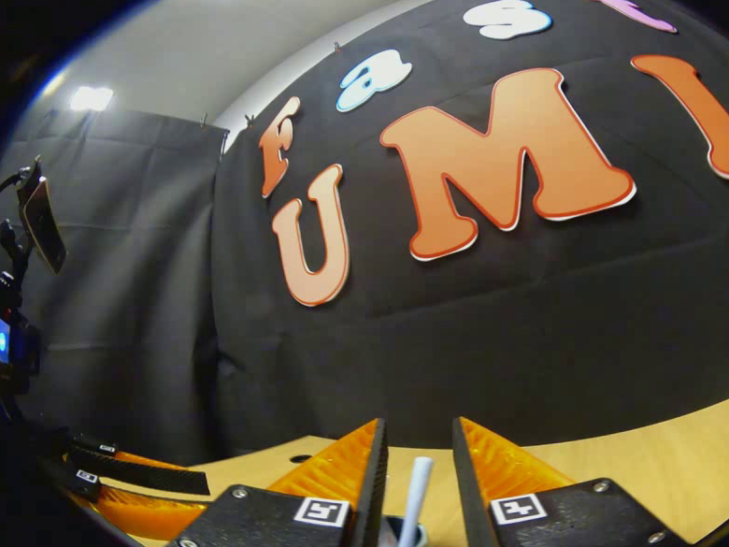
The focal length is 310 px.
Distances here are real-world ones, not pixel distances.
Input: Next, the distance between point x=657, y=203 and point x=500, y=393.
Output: 15.7 inches.
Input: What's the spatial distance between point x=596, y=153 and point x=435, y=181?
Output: 10.6 inches.
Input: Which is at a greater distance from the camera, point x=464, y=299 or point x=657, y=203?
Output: Point x=464, y=299.
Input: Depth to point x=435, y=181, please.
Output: 18.6 inches.
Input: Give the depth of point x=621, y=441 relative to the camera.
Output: 9.2 inches.
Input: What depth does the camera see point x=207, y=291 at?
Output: 37.6 inches.
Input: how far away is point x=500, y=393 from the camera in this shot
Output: 15.3 inches.
